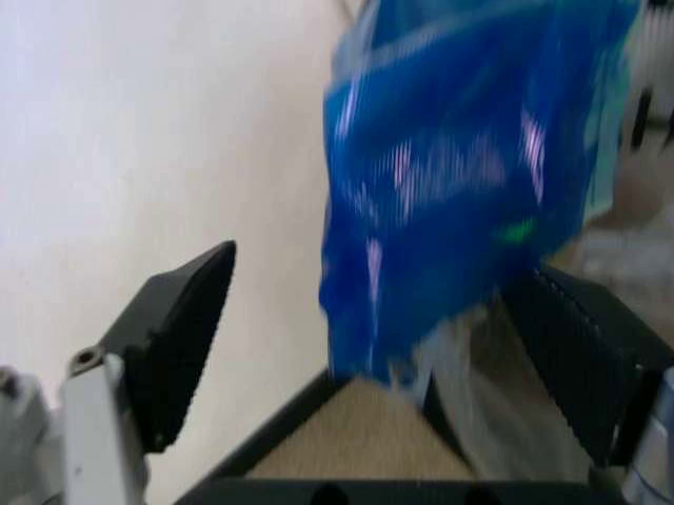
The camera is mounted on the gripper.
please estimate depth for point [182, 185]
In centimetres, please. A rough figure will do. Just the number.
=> 45
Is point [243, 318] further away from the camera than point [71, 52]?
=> Yep
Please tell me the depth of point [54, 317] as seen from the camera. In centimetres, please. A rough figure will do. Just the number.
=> 47
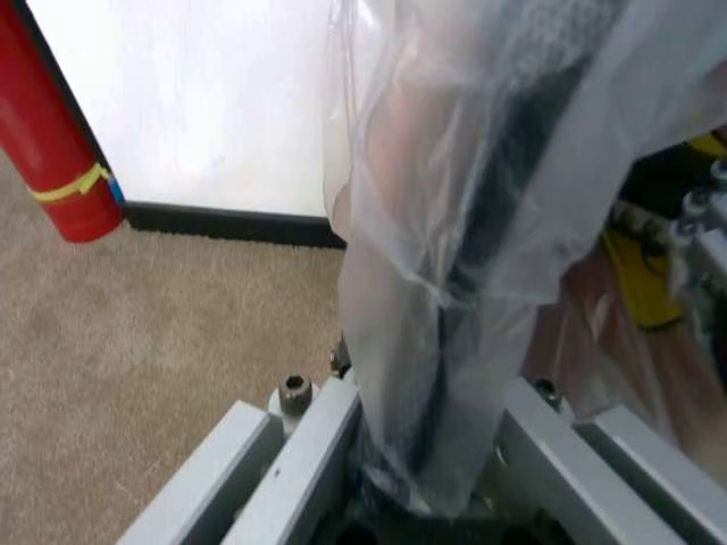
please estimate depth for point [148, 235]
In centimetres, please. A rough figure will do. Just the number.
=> 66
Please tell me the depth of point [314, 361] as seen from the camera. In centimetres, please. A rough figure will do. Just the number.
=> 52
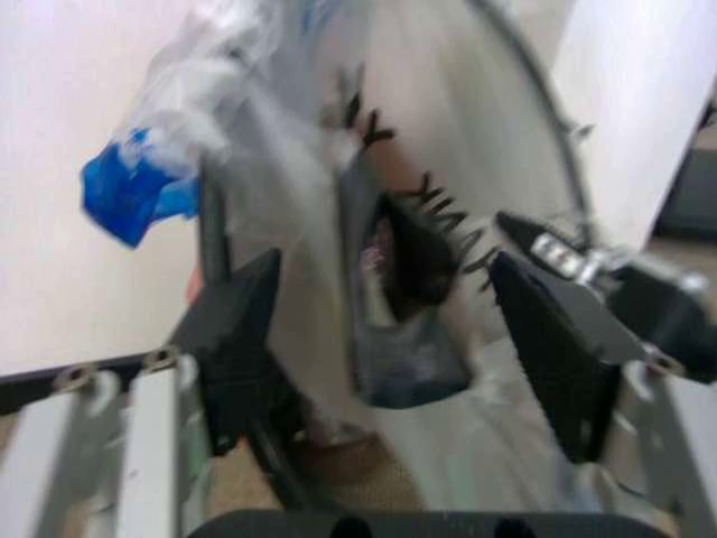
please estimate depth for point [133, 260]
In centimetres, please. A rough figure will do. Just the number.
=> 47
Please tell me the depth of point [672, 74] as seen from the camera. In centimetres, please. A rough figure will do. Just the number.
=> 58
